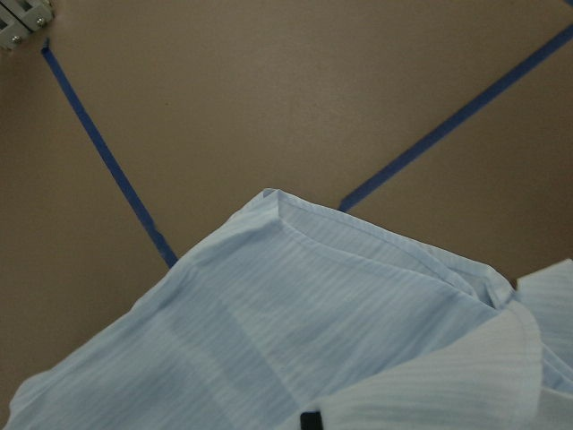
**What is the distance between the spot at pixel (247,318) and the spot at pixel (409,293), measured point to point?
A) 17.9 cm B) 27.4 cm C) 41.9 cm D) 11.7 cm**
D

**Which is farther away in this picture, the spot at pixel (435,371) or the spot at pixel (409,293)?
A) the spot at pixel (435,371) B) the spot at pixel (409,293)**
B

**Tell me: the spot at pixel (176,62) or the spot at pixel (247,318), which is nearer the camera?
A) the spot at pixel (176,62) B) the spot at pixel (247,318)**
B

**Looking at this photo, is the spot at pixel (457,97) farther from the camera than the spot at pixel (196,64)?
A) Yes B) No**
B

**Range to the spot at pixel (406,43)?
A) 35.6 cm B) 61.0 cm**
A

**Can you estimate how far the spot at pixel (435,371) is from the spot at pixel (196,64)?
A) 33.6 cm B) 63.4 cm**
A

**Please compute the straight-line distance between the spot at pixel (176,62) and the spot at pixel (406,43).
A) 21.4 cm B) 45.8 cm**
A

